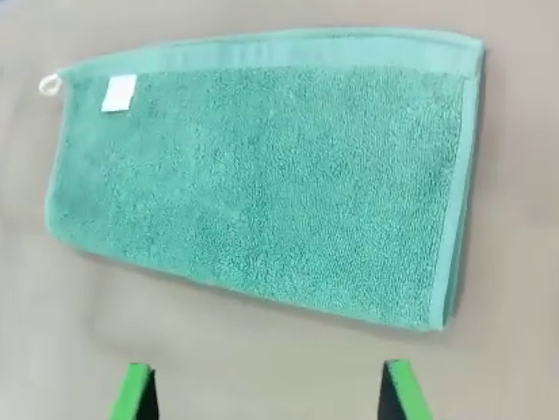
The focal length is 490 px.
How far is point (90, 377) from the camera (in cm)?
44.1
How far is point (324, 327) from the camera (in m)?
0.304
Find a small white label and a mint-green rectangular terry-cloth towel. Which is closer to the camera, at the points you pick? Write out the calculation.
Small white label: at (119, 91), depth ≈ 38.3 cm
Mint-green rectangular terry-cloth towel: at (288, 167), depth ≈ 30.7 cm
Compare the depths: 30.7 < 38.3
Closer: mint-green rectangular terry-cloth towel
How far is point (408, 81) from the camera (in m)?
0.255
